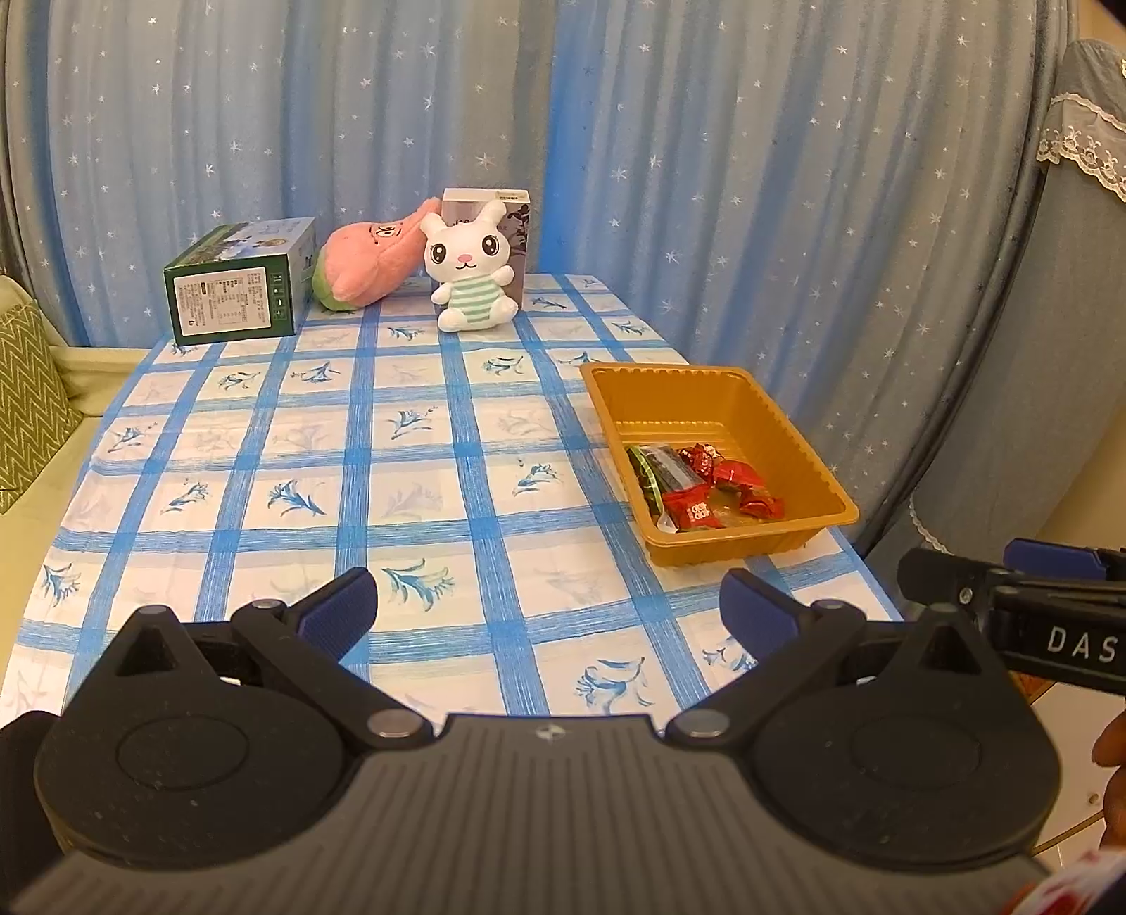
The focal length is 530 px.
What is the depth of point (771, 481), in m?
0.530
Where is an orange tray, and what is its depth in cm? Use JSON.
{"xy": [647, 405], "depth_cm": 60.3}
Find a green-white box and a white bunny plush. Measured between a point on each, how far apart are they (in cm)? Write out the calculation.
Green-white box: at (244, 281), depth ≈ 63.0 cm
White bunny plush: at (466, 255), depth ≈ 69.3 cm
Difference in the image plane ≈ 31.8 cm
Depth difference = 69.3 − 63.0 = 6.3 cm
Straight-line distance = √(difference in the image plane² + depth difference²) = √(31.8² + 6.3²) = 32.4 cm
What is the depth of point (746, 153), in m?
0.833
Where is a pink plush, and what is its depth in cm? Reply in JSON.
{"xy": [365, 262], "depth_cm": 72.6}
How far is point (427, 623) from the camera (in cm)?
37.0
